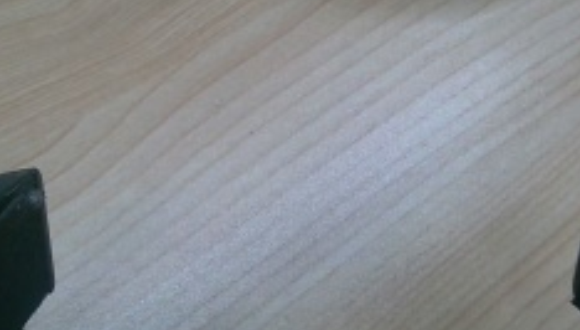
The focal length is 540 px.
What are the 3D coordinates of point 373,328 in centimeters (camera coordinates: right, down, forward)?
(1.8, 3.6, 12.0)

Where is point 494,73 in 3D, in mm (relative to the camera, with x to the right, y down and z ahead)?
(58, -26, 156)

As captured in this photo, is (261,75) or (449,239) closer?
(449,239)

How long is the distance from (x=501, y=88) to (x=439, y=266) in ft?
0.189

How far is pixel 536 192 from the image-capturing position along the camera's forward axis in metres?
0.136

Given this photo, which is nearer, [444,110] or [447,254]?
[447,254]

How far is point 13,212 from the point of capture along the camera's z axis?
0.077m

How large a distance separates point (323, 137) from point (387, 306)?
0.048 m

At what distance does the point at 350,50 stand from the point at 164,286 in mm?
87

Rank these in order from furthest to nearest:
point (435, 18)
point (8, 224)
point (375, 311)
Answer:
point (435, 18) > point (375, 311) > point (8, 224)

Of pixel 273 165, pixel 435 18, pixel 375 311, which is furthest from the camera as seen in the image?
pixel 435 18

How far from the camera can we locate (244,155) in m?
0.144

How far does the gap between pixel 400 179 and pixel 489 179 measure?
2.2 cm

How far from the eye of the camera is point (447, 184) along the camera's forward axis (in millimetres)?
138

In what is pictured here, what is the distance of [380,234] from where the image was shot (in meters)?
0.131

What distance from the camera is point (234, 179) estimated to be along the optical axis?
141 millimetres

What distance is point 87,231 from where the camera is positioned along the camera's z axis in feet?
0.438

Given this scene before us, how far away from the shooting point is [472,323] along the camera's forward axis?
0.120 m

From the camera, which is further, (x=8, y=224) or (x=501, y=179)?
(x=501, y=179)

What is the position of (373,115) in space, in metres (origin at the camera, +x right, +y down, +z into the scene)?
(0.023, -0.014, 0.150)

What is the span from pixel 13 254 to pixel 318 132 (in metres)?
0.089

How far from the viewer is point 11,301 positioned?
0.250 feet

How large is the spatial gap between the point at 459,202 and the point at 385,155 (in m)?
0.022
